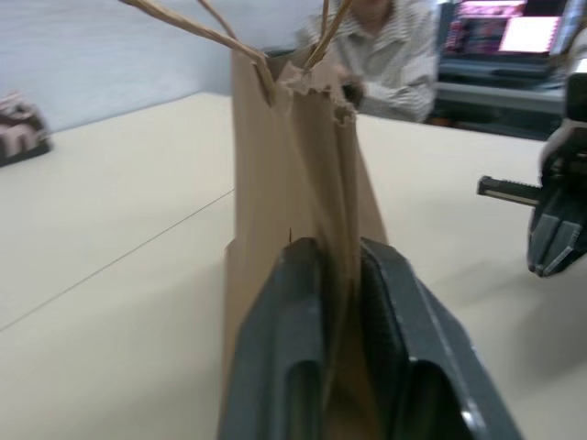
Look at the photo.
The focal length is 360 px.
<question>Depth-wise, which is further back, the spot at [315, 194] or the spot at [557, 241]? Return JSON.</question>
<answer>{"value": "spot at [557, 241]"}</answer>
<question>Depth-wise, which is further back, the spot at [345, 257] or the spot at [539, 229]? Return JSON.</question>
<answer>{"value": "spot at [539, 229]"}</answer>
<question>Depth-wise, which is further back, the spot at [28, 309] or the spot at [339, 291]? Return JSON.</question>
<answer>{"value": "spot at [28, 309]"}</answer>
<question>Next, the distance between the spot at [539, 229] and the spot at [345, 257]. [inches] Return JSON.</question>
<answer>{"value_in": 7.4}</answer>
